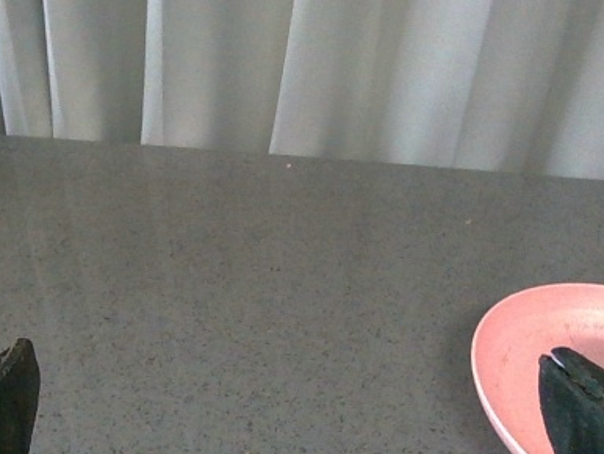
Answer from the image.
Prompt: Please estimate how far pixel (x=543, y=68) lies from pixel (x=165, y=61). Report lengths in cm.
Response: 40.2 centimetres

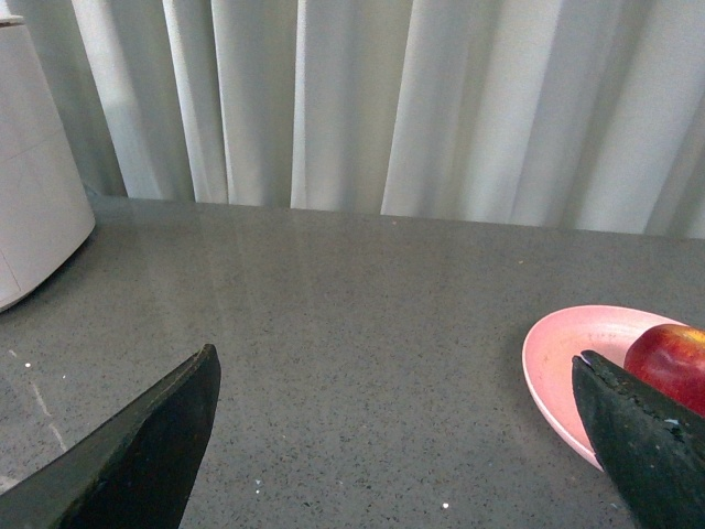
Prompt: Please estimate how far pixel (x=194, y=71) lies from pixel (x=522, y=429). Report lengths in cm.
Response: 62.4 centimetres

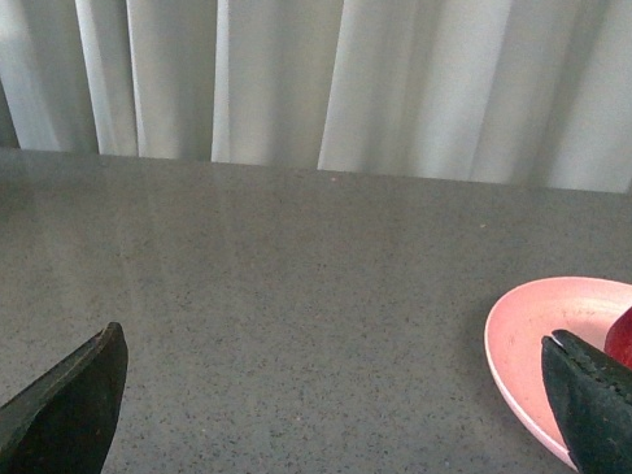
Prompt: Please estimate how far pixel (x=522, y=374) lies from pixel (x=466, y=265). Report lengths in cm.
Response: 15.7 centimetres

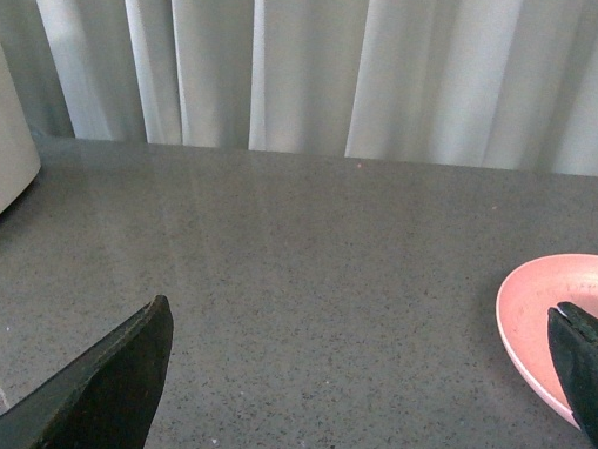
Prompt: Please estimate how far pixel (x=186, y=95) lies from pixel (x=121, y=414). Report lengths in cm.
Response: 68.9 centimetres

